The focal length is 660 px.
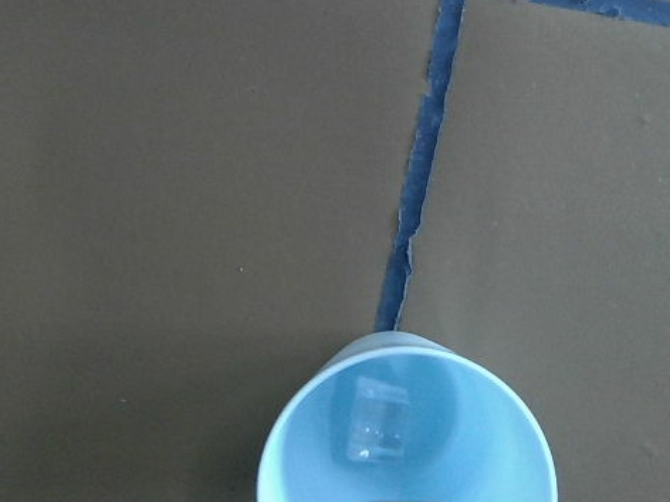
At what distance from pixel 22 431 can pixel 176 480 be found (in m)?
0.064

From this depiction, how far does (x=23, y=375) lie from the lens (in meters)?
0.261

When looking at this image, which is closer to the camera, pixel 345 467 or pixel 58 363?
pixel 345 467

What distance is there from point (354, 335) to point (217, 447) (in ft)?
0.224

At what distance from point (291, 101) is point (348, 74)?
2.4 centimetres

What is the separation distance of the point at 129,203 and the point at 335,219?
8.0 centimetres

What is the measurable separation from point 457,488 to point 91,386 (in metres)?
0.143

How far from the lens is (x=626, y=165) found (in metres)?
0.245

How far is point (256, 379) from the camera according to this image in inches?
10.08

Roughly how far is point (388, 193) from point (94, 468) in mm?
156

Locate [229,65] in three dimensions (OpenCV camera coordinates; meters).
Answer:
(-0.041, -0.071, 0.250)

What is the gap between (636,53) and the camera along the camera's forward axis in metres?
0.242

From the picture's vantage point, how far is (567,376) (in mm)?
250

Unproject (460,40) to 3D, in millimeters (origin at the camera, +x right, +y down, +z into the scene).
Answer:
(48, -80, 245)

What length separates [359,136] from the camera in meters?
0.249

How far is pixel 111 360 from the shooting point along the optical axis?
0.259 metres

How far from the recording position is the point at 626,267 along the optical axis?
0.247 metres

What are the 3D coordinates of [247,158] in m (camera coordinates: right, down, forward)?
(-0.034, -0.036, 0.252)

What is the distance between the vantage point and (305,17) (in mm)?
248
